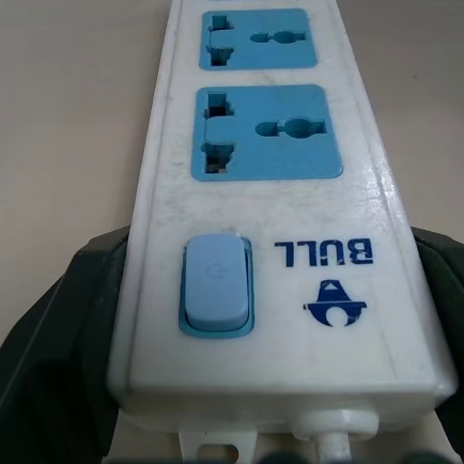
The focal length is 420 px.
How wide is the pale blue switch from the gripper's point of view? Use centimeters. Tell me briefly.
For the pale blue switch, the width is 1.1 cm.

